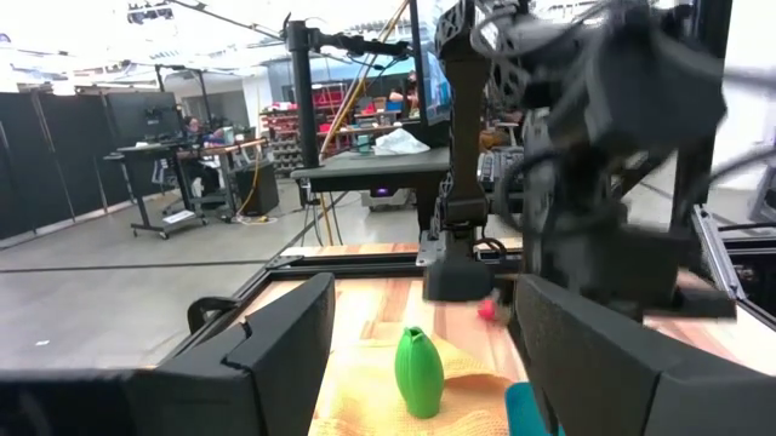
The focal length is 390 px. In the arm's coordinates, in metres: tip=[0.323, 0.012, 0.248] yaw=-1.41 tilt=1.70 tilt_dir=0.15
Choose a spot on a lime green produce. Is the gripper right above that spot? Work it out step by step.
Lime green produce: at (417, 371)
Going straight down, the gripper lands: below the picture
Error right in the picture ≈ -0.001 m
Error up in the picture ≈ 0.239 m
Picture right, in the arm's axes = (cos(yaw), sin(yaw)) = (cos(-1.41), sin(-1.41)) = (0.160, -0.987)
Picture up, in the arm's axes = (-sin(yaw), cos(yaw)) = (0.987, 0.160)
Move = error right × picture right + error up × picture up = -0.001 × (0.160, -0.987) + 0.239 × (0.987, 0.160) = (0.236, 0.039) m
Target = tip + move = (0.323, 0.012) + (0.236, 0.039) = (0.559, 0.051) m
Distance to move = √(0.236² + 0.039²) = 0.239 m
Lined up (within 0.02 m)? 0.239 ≥ 0.02, so no
